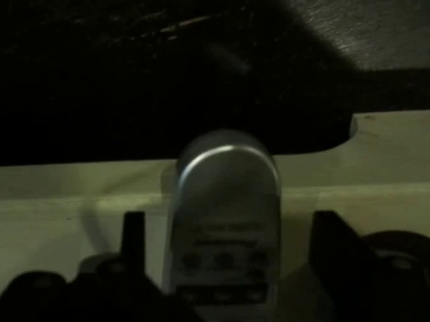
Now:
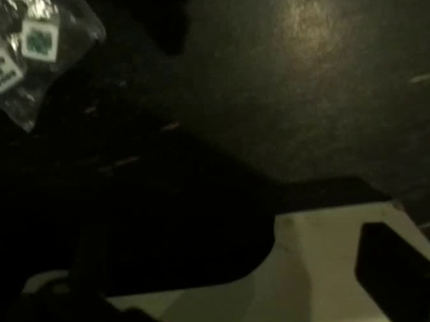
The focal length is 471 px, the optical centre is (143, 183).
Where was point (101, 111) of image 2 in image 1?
out of view
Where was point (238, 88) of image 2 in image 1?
out of view
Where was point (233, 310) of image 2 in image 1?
[318, 172]
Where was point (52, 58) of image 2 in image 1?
out of view
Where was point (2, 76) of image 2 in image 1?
out of view
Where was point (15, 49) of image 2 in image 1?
out of view
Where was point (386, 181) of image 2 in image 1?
out of view
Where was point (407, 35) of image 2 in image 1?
out of view
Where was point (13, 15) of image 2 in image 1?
out of view
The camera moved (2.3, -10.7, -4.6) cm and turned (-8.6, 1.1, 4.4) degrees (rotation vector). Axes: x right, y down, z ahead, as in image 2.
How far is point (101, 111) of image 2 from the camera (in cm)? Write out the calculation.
In image 1: out of view, so can't triangulate
Depth by eye ≈ 25.3 cm
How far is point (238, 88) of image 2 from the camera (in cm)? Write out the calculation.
In image 1: out of view, so can't triangulate
Depth by eye ≈ 25.0 cm
